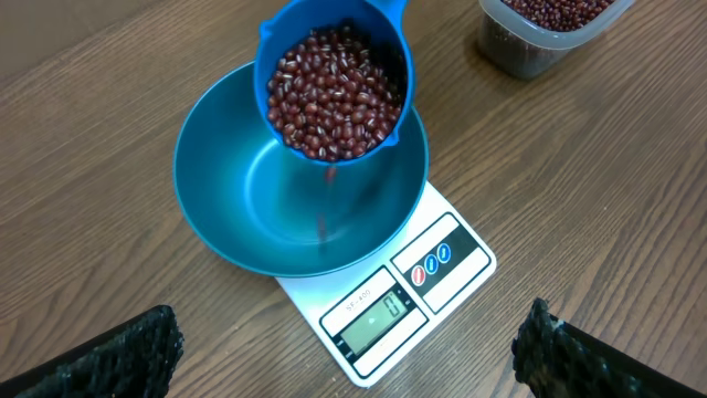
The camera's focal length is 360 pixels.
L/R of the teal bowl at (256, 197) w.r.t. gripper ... left
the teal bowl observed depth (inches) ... 11.5
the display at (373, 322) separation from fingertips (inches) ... 7.5
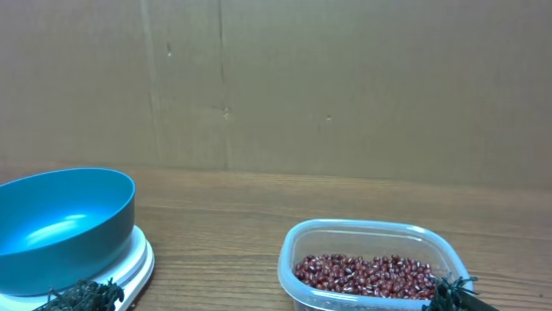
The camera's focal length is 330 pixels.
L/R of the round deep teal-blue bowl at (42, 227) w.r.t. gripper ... left
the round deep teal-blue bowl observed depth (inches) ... 14.9
